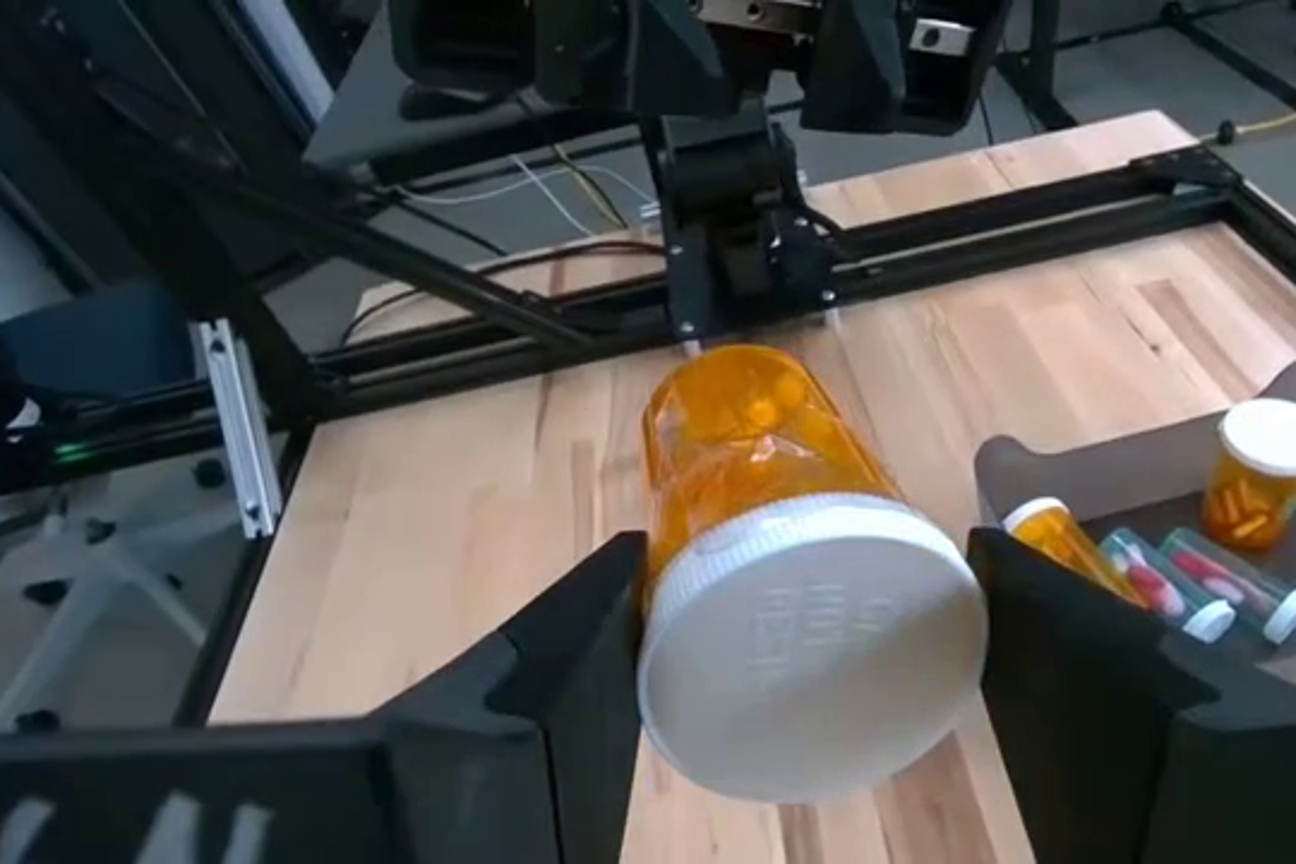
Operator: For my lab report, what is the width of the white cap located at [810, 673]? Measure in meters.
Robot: In reality, the white cap located at [810, 673] is 0.041 metres wide.
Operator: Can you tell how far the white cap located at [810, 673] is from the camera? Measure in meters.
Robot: In this image, the depth of the white cap located at [810, 673] is roughly 0.094 metres.
